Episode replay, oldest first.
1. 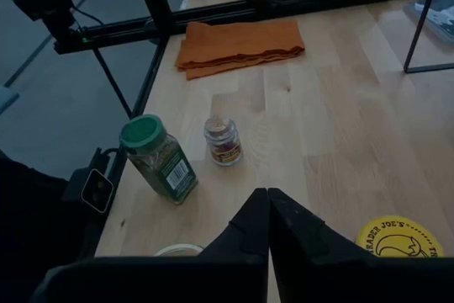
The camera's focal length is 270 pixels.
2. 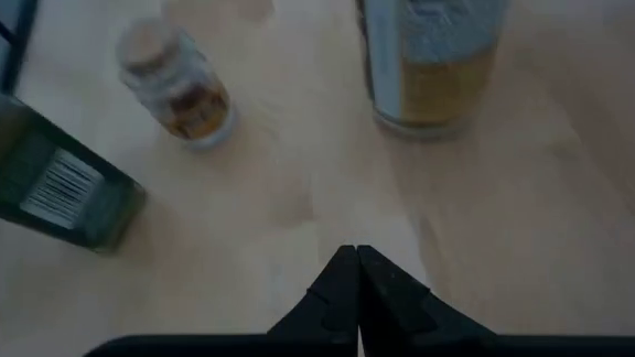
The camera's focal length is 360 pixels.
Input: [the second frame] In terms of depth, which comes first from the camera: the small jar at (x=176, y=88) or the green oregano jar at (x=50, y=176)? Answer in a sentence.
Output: Checking the small jar at (x=176, y=88) against the green oregano jar at (x=50, y=176), the one with less depth is the green oregano jar.
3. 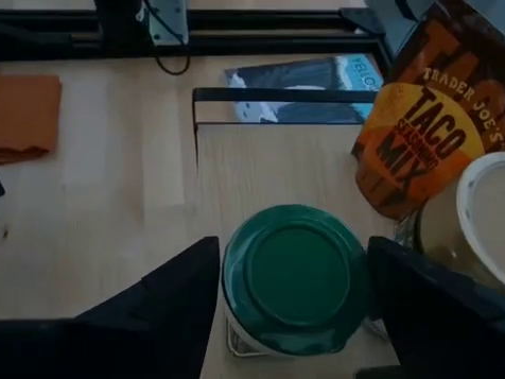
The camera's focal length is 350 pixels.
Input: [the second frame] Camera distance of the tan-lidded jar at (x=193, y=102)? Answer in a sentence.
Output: From the lens, the tan-lidded jar at (x=193, y=102) is about 18.3 cm away.
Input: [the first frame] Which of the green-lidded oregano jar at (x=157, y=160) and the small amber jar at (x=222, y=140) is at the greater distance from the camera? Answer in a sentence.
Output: Between the green-lidded oregano jar at (x=157, y=160) and the small amber jar at (x=222, y=140), the one lying at greater depth is the small amber jar.
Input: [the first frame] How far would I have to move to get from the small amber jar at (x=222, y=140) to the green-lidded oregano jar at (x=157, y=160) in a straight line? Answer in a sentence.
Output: A string stretched from the small amber jar at (x=222, y=140) to the green-lidded oregano jar at (x=157, y=160) would measure 8.2 cm.
